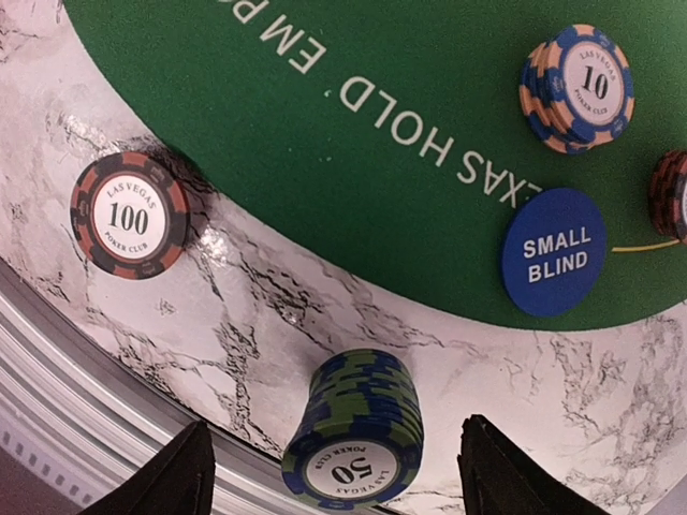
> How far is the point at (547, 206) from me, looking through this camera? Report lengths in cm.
11.1 cm
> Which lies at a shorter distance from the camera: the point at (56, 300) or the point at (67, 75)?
the point at (67, 75)
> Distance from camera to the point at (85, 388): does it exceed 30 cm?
no
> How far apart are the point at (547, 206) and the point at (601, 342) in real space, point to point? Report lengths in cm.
8.2 cm
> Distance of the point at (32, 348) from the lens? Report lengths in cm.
12.8 cm
